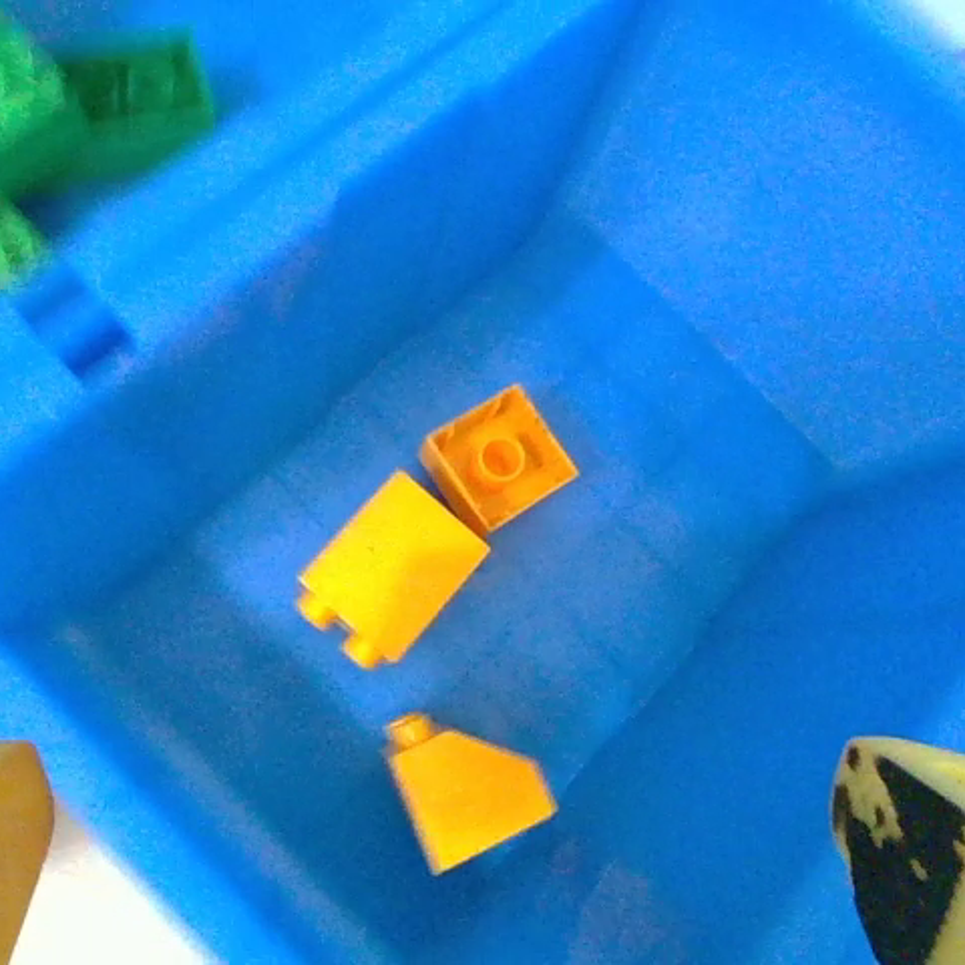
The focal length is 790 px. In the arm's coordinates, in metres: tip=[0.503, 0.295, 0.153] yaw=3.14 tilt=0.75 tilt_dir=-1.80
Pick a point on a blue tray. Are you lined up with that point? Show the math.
Blue tray: at (760, 302)
Where the gripper would land if it went straight down: (343, 738)
Gap right in the image ~ 0.114 m
Gap up in the image ~ 0.119 m
Image right, in the arm's axes = (cos(yaw), sin(yaw)) = (cos(3.14), sin(3.14)) = (-1.000, 0.002)
Image up, in the arm's axes = (-sin(yaw), cos(yaw)) = (-0.002, -1.000)
Move = gap right * image right + gap up * image up = 0.114 * (-1.000, 0.002) + 0.119 * (-0.002, -1.000) = (-0.114, -0.119) m
Goal = tip + move = (0.503, 0.295) + (-0.114, -0.119) = (0.389, 0.176) m
Length of the move = sqrt((-0.114)**2 + (-0.119)**2) = 0.165 m
Lined up (within 0.02 m)? 0.165 >= 0.02, so no
